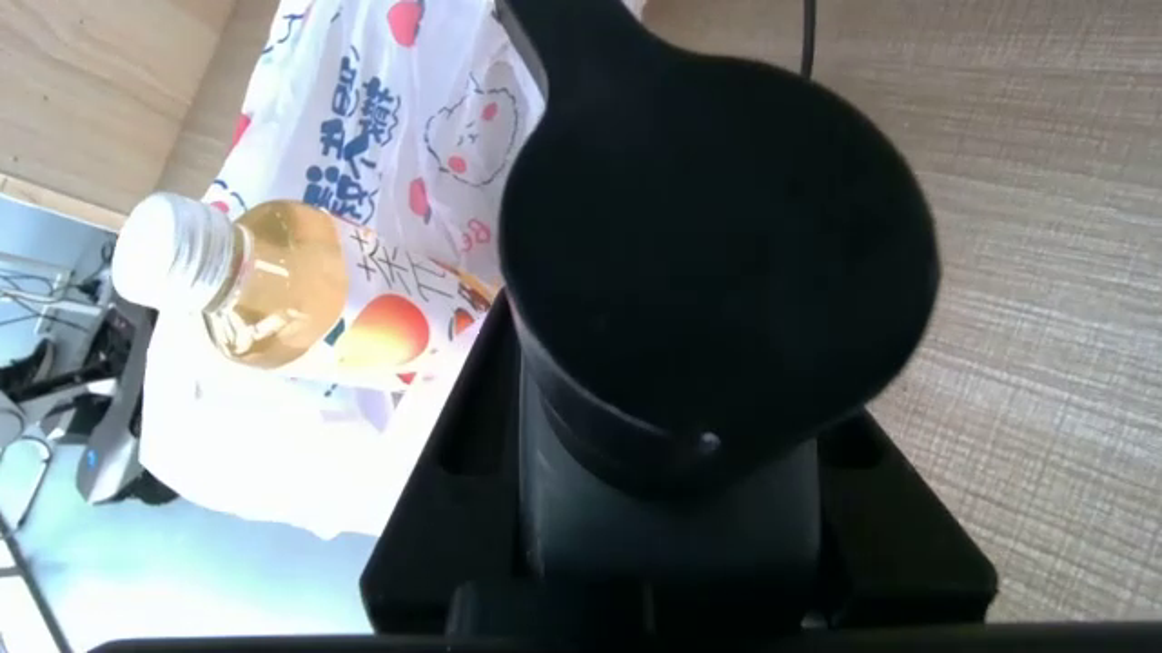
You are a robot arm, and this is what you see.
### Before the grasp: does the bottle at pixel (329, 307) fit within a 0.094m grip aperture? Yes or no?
Yes

